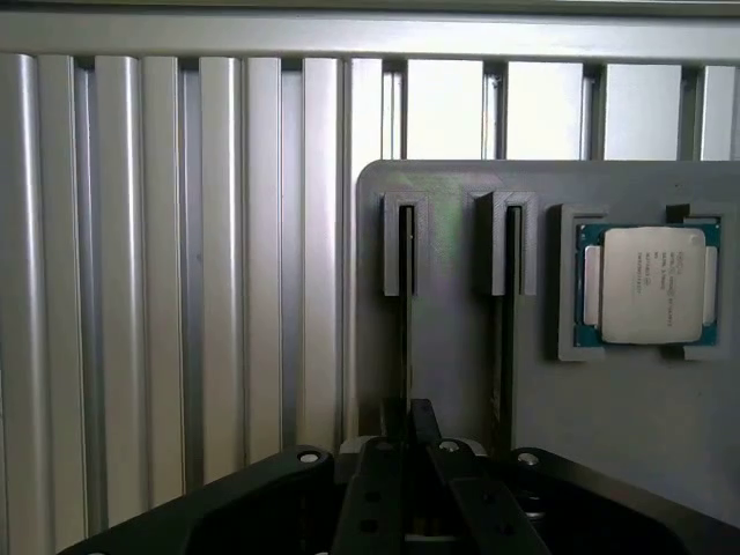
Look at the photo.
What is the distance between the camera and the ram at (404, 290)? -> roughly 155 millimetres
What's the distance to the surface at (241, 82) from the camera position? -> roughly 179 millimetres
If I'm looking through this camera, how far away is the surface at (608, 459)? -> roughly 178 millimetres
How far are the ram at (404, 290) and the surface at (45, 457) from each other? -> roughly 160 millimetres
